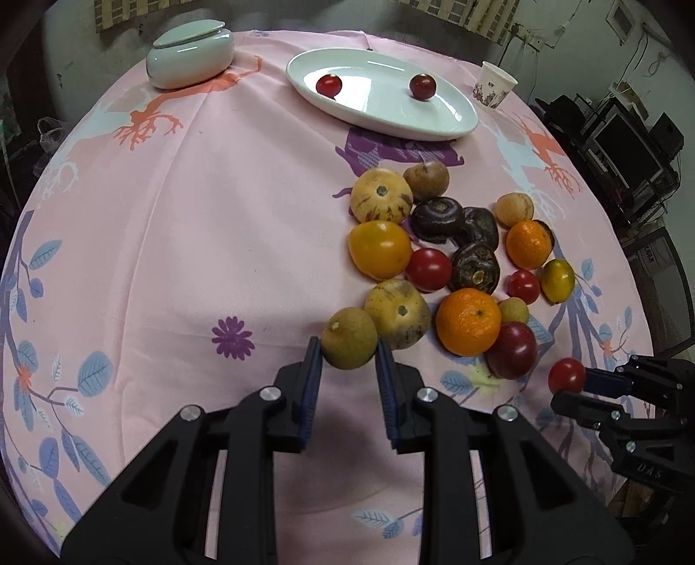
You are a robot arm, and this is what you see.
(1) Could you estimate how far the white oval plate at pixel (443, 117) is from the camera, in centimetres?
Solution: The white oval plate at pixel (443, 117) lies at roughly 30cm from the camera.
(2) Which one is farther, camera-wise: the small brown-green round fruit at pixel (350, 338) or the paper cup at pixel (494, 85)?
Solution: Seen from the camera, of the small brown-green round fruit at pixel (350, 338) and the paper cup at pixel (494, 85) the further one is the paper cup.
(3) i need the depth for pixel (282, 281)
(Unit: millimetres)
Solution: The estimated depth of pixel (282, 281) from the camera is 169mm.
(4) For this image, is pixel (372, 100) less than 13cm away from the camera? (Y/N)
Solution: N
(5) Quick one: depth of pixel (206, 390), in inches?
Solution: Pixel (206, 390) is at a depth of 5in.
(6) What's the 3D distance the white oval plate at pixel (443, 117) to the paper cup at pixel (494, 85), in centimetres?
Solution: The actual distance between the white oval plate at pixel (443, 117) and the paper cup at pixel (494, 85) is close to 17cm.
